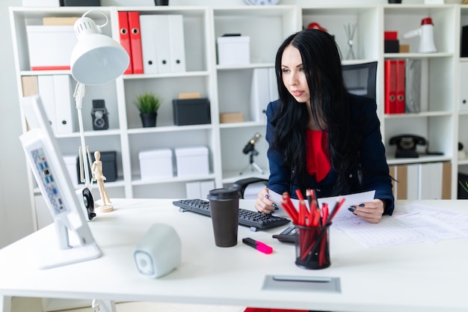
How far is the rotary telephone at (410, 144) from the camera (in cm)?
305.7
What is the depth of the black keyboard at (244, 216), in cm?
121.7
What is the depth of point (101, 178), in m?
1.442
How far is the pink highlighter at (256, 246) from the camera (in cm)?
100.0
